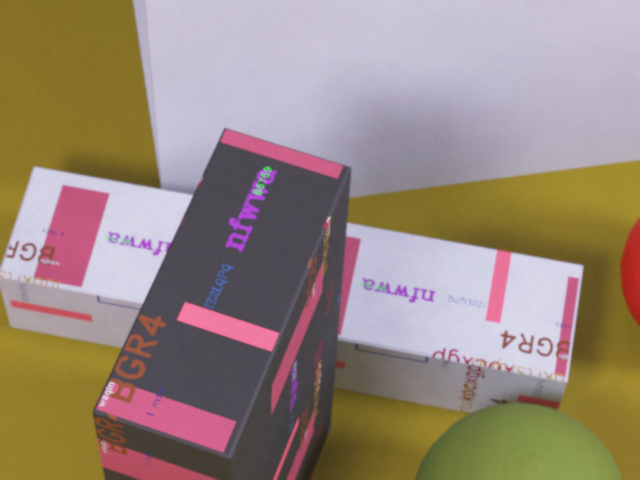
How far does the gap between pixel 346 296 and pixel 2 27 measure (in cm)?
19.9

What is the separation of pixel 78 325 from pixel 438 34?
16.3 cm

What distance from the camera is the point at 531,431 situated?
566 millimetres

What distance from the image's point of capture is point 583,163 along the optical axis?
695 mm

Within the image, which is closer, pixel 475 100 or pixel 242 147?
pixel 242 147

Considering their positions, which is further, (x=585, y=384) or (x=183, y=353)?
(x=585, y=384)

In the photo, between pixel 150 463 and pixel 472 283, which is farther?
pixel 472 283

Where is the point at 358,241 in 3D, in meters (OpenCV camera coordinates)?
(0.013, 0.001, 0.633)

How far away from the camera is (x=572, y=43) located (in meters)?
0.625

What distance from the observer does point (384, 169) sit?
2.212 feet

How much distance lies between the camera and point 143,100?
27.84 inches

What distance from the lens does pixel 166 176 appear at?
65.3 centimetres

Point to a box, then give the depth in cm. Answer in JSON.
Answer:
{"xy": [236, 327], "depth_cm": 46.6}

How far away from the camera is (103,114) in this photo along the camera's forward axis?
0.703 m

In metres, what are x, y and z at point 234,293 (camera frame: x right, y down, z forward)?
(-0.022, 0.014, 0.471)

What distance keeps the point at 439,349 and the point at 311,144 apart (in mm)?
92

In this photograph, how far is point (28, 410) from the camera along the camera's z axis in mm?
638

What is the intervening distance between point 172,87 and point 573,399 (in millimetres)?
181
